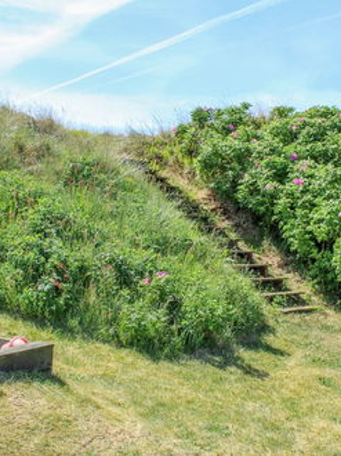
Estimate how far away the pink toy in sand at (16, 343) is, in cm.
522.7
